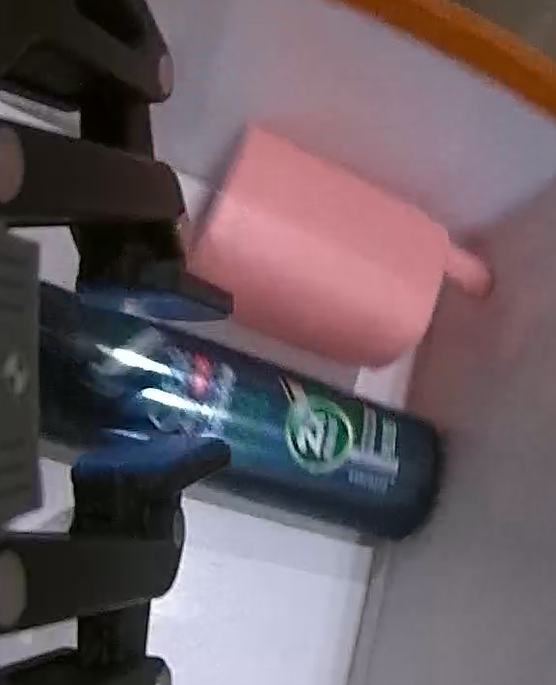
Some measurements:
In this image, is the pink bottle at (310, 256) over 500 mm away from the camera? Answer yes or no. no
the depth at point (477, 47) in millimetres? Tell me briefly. Point (477, 47) has a depth from the camera of 188 mm.
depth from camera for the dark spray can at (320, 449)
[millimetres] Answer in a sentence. The dark spray can at (320, 449) appears at a camera distance of 189 mm.
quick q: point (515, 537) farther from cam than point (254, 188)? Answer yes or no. no
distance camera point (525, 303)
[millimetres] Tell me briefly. Point (525, 303) sits 190 mm from the camera.
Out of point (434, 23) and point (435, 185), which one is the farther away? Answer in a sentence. Given point (434, 23) and point (435, 185), the farther one from the lens is point (435, 185).
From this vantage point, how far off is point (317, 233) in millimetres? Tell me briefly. The z-distance from the camera to point (317, 233) is 208 mm.
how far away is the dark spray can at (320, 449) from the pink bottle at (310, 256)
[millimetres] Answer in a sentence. The real-world distance between the pink bottle at (310, 256) and the dark spray can at (320, 449) is approximately 56 mm.
